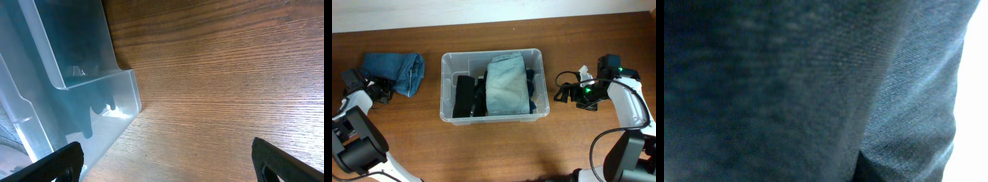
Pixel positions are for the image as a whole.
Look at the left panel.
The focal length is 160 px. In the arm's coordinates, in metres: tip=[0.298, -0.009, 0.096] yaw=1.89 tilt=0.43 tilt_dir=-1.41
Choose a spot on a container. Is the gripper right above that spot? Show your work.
Container: pixel (96, 96)
Spot straight below the gripper: (200, 90)
Offset right in the image: about -0.105 m
Offset up in the image: about -0.005 m
Image right, in the arm's axes = (cos(yaw), sin(yaw)) = (cos(1.89), sin(1.89)) = (-0.314, 0.949)
Image up, in the arm's axes = (-sin(yaw), cos(yaw)) = (-0.949, -0.314)
Move = offset right * image right + offset up * image up = -0.105 * (-0.314, 0.949) + (-0.005) * (-0.949, -0.314) = (0.038, -0.098) m
Target = tip + move = (0.298, -0.009) + (0.038, -0.098) = (0.336, -0.107) m
Distance to move = sqrt(0.038^2 + (-0.098)^2) = 0.105 m
Lined up (within 0.02 m)? 0.105 >= 0.02, so no
